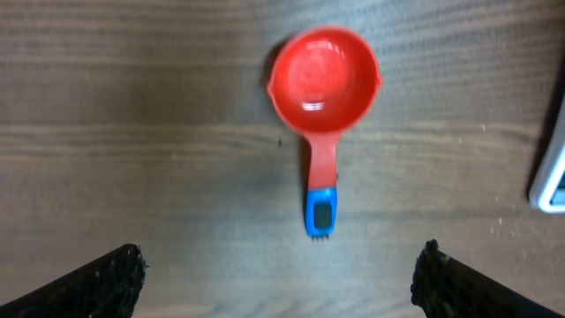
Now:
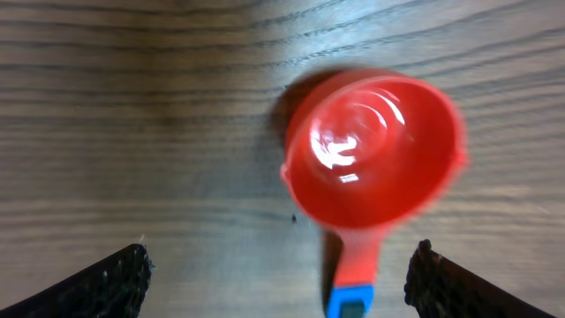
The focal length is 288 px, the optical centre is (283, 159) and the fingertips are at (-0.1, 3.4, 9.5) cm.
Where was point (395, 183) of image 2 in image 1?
[344, 106]
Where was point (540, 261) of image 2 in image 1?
[464, 184]
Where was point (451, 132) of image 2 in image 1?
[373, 64]
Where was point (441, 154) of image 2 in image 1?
[370, 80]
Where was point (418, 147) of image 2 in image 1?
[356, 79]
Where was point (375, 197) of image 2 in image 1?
[332, 115]
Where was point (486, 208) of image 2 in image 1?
[418, 139]
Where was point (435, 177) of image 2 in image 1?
[368, 97]
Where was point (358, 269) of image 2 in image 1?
[323, 172]
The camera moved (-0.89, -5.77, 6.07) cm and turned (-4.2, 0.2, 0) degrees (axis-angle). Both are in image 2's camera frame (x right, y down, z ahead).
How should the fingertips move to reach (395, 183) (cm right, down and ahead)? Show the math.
Same point in image 1: (344, 106)
Lens distortion: small
With the camera's turn undone = (344, 106) rotated by (4.2, -0.2, 0) degrees = (344, 84)
Disparity in y = 84 − 183 = -99 px
Pixels from centre = 84 − 159 = -75 px
Depth = (focal length × move down − pixels from centre × move ahead) / disparity = (288 × (-5.77) − (-75) × 6.07) / (-99) = (-1661.76 − (-455.25)) / (-99) = -1206.51 / (-99) = 12.2 cm
Right of the camera = (x − centre x) × depth / focal length = (395 − 283) × 12.2 / 288 = 4.7 cm
Down from the camera = (y − centre y) × depth / focal length = (183 − 159) × 12.2 / 288 = 1.0 cm
Offset = (right, down, depth) − fingertips = (4.7, 1.0, 12.2) − (-0.1, 3.4, 9.5) = (4.8, -2.4, 2.7) cm
Would closing now pinch that exact spot? no
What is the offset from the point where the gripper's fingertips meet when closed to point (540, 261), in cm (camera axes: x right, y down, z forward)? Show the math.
Same point in image 1: (464, 184)
Lens distortion: small
With the camera's turn undone = (464, 184) rotated by (4.2, -0.2, 0) degrees = (462, 163)
Disparity in y = 163 − 261 = -98 px
Pixels from centre = 163 − 159 = 4 px
Depth = (focal length × move down − pixels from centre × move ahead) / disparity = (288 × (-5.77) − 4 × 6.07) / (-98) = (-1661.76 − 24.28) / (-98) = -1686.04 / (-98) = 17.2 cm
Right of the camera ≈ 15.6 cm
Down from the camera ≈ 6.1 cm
Offset = (right, down, depth) − fingertips = (15.6, 6.1, 17.2) − (-0.1, 3.4, 9.5) = (15.7, 2.7, 7.7) cm
Would closing now pinch that exact spot? no
